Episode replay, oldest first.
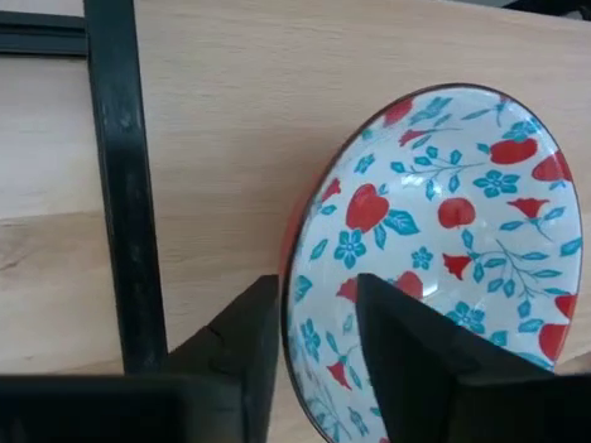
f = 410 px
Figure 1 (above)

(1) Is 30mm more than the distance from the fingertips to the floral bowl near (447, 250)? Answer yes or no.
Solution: No
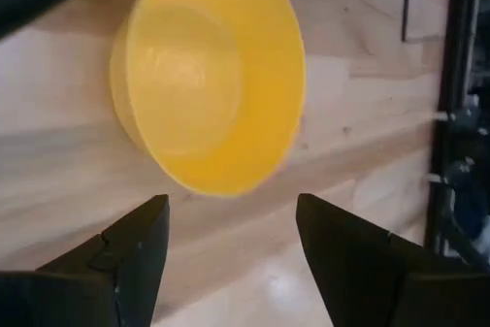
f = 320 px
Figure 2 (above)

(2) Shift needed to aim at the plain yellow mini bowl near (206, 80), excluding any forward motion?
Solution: To center the plain yellow mini bowl near (206, 80) on the tool axis, the gripper moves 11mm left and 33mm up.
